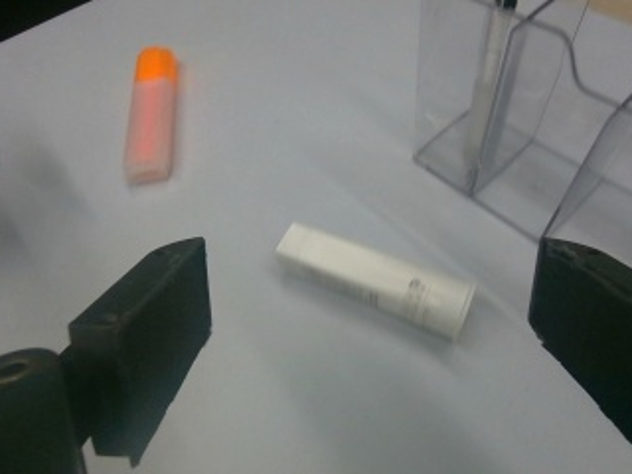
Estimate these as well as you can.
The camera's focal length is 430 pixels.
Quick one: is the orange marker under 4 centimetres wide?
Yes.
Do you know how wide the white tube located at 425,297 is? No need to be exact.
Approximately 2 centimetres.
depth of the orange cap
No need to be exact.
Approximately 29 centimetres.
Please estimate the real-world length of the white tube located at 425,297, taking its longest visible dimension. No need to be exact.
Approximately 9 centimetres.
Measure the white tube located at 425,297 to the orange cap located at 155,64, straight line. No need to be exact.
Approximately 25 centimetres.
